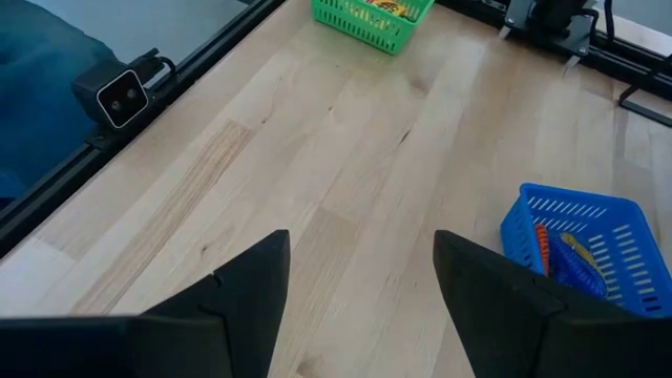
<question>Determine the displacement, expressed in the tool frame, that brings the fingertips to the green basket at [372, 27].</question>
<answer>36 millimeters right, 93 millimeters up and 375 millimeters forward</answer>
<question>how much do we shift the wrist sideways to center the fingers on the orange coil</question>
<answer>162 millimeters right</answer>
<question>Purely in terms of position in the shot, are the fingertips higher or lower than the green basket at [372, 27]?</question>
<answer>lower</answer>
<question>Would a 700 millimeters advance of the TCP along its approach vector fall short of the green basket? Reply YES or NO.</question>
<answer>NO</answer>
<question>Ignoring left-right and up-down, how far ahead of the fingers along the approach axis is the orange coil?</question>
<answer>158 millimeters</answer>
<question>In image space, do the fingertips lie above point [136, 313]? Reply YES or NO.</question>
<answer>YES</answer>
